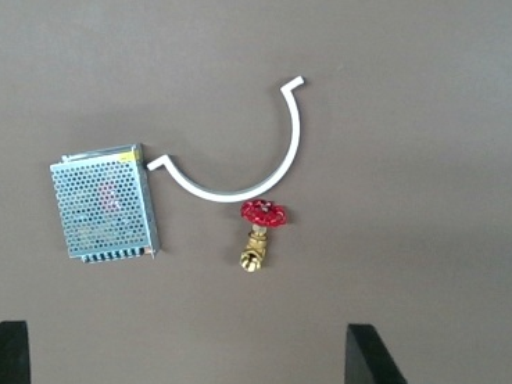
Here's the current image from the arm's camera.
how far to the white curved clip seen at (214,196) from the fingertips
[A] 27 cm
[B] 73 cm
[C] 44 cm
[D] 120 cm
C

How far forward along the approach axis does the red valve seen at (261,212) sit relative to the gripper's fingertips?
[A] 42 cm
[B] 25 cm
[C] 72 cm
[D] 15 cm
A

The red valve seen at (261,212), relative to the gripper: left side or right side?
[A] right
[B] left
A

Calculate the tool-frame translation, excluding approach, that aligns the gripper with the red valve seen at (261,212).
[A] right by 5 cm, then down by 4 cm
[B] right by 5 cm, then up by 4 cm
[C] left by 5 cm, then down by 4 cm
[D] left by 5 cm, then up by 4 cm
A

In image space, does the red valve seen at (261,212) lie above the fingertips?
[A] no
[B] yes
B

